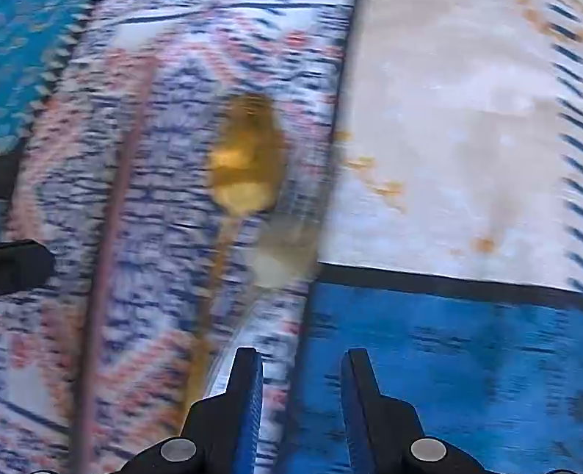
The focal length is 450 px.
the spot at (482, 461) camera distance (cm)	13
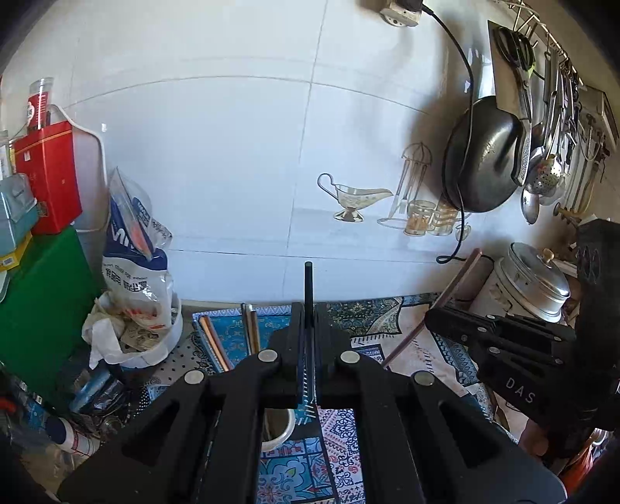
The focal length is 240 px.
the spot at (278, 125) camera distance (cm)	30
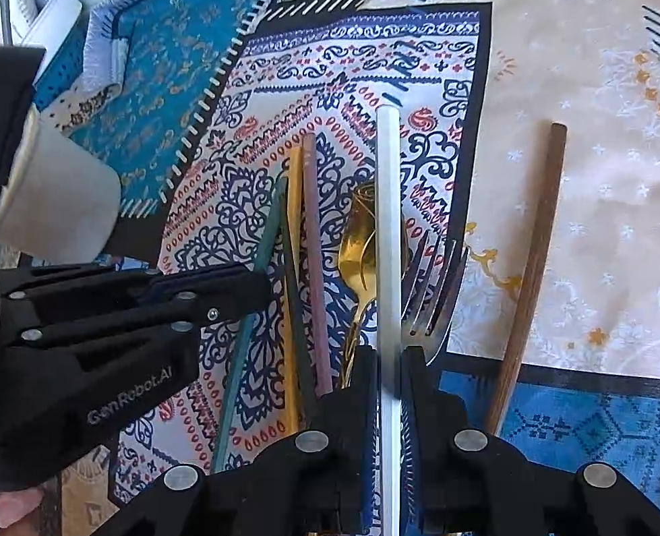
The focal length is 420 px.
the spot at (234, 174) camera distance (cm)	22
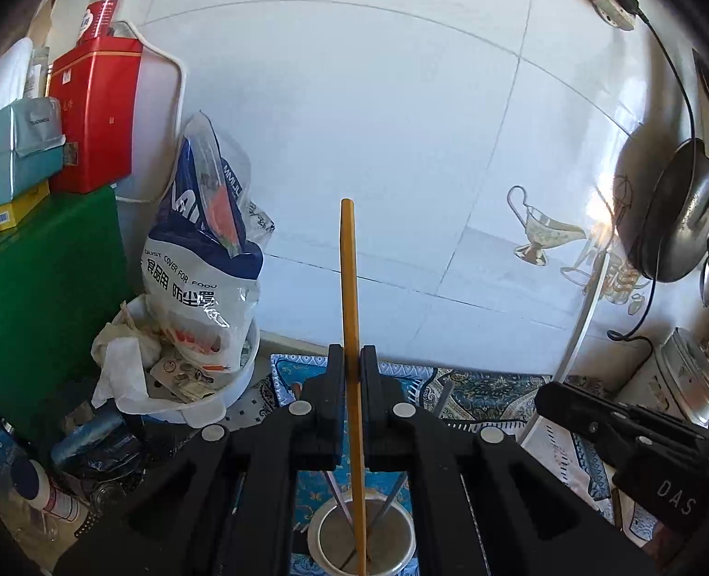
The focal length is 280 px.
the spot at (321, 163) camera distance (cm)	26
